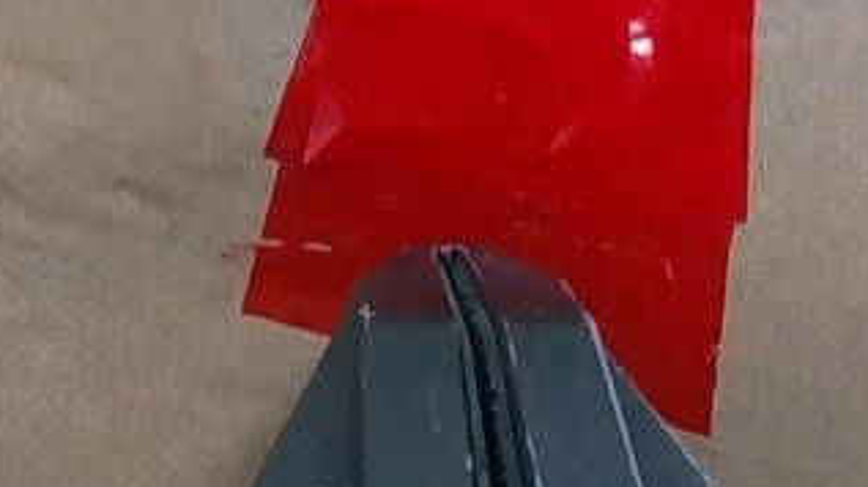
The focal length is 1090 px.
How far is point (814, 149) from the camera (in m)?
0.11
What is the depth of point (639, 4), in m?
0.12
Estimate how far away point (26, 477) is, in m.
0.09
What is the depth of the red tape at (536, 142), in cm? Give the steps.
Physical size ≈ 4.9 cm
Endpoints: (284, 90), (747, 187)
Apparent size = sqrt((747 - 284)^2 + (187 - 90)^2) = 473 px
Distance from the camera = focal length * physical size / apparent size = 1090 * 4.9 / 473 = 11.3 cm
